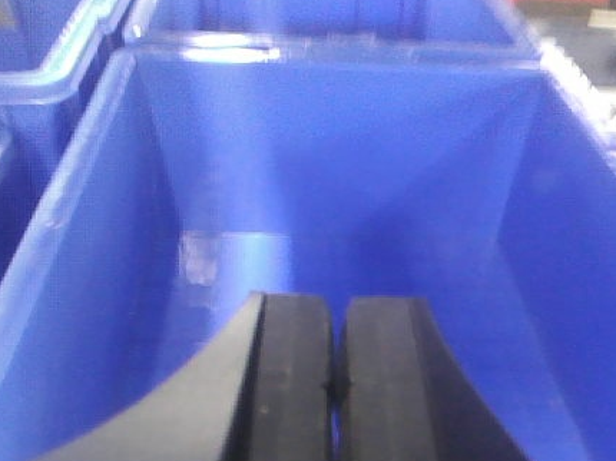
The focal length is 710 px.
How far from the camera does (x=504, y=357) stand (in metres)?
0.531

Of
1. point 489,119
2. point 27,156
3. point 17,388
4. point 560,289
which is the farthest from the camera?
point 489,119

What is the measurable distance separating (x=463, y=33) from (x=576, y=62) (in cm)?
38.7

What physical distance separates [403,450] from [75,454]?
0.034m

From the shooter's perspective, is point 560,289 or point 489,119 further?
point 489,119

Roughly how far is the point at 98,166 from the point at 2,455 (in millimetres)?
186

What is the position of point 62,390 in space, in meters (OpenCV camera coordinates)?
(-0.120, 0.078, 0.359)

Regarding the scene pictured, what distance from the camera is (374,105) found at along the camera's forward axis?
56.1 centimetres

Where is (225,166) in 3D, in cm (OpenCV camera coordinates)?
(-6.8, -5.3, 58.8)

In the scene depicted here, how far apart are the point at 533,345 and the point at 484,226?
129 mm

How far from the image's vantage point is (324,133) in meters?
0.574

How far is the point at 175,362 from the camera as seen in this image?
0.508 metres

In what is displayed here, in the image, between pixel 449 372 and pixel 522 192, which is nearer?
pixel 449 372

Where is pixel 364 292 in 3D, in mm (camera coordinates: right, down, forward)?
(46, 50, 579)

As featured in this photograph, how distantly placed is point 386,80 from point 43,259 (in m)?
0.309

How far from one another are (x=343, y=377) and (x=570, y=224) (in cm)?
43.9

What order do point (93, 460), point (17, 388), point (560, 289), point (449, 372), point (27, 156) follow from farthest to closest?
point (560, 289), point (27, 156), point (17, 388), point (449, 372), point (93, 460)

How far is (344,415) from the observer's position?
0.295 ft

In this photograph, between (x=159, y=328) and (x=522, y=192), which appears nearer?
(x=159, y=328)

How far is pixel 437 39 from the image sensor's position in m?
0.844

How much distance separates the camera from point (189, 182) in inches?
23.45

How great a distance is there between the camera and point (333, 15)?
97.0cm

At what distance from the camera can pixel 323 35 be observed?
982 millimetres
